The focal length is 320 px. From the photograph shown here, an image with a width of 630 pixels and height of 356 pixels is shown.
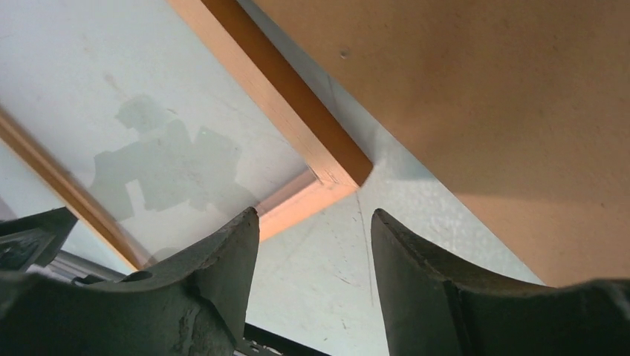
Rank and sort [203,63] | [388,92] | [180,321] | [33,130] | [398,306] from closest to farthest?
[180,321]
[398,306]
[388,92]
[203,63]
[33,130]

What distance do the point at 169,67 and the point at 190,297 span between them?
0.16 meters

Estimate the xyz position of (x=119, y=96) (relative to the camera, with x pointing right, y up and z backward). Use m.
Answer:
(-0.143, 0.058, -0.228)

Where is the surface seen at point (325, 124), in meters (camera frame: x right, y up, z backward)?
(0.003, 0.025, -0.150)

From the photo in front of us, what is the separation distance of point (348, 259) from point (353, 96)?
0.11 m

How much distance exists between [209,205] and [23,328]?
0.22 m

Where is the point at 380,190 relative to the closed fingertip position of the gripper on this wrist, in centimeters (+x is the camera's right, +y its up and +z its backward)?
(3.4, 1.0, -1.7)

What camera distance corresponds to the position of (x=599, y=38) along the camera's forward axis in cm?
9.5

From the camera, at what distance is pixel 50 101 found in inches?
10.96

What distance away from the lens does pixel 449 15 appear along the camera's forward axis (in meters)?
0.11

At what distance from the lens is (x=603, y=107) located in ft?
0.34

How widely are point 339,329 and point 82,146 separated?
0.29 metres

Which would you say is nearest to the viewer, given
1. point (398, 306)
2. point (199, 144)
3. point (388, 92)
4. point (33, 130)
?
point (398, 306)

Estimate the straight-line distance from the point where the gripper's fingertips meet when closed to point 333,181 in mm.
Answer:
18

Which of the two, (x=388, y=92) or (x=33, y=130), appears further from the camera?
(x=33, y=130)

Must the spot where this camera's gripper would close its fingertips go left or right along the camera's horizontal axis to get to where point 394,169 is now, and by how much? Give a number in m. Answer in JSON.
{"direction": "right", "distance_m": 0.039}

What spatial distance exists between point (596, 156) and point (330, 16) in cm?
11.0

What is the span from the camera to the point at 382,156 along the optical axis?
0.15m

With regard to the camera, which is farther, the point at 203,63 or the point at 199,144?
the point at 199,144

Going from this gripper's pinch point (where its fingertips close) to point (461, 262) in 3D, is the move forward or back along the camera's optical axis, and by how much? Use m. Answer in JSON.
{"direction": "back", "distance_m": 0.063}

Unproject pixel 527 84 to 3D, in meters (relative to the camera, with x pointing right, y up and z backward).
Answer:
(0.072, 0.032, -0.109)

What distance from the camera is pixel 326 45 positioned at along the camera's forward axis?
0.14 metres

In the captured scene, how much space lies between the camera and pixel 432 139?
0.13 metres

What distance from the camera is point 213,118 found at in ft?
0.64

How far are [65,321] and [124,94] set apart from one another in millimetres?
226

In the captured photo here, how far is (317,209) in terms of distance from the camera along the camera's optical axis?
170 millimetres
